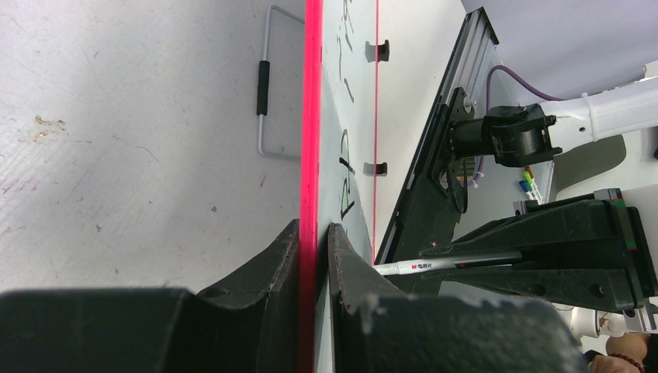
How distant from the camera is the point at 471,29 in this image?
0.643 metres

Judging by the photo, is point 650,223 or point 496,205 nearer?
point 650,223

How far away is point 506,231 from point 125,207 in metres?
0.276

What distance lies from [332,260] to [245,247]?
0.230m

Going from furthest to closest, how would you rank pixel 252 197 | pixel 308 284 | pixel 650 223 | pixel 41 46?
pixel 252 197 > pixel 41 46 > pixel 650 223 > pixel 308 284

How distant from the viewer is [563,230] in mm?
206

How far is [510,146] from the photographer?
476 millimetres

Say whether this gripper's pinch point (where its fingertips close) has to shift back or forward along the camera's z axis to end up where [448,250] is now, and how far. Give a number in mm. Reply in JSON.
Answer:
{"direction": "forward", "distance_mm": 105}

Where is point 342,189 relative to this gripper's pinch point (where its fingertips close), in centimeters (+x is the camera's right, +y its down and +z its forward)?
(1.3, -1.7, 1.6)

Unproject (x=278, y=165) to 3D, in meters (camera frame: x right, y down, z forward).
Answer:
(-0.050, -0.025, 0.341)

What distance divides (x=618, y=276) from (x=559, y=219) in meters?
0.042

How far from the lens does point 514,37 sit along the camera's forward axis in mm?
698

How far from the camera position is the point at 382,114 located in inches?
17.97

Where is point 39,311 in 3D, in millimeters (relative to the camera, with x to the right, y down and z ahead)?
(-28, 12, 33)

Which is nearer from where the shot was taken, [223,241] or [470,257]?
[470,257]

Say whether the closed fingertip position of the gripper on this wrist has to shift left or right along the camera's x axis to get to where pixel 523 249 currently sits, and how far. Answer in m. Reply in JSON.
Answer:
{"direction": "right", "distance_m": 0.140}

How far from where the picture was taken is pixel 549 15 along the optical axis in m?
0.638

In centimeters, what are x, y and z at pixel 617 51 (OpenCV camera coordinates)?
(56.8, -27.2, 65.0)

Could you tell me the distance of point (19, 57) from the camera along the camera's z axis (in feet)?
0.692

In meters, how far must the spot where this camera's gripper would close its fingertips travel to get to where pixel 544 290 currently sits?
0.167

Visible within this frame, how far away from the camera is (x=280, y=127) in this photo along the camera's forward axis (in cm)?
34.5

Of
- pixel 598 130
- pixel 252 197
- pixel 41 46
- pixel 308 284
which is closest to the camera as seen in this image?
pixel 308 284

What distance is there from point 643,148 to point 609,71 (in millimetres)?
2010

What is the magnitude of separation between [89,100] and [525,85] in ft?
2.747

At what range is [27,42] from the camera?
21.4cm

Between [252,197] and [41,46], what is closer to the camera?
[41,46]

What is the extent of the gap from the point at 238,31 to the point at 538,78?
71.5 cm
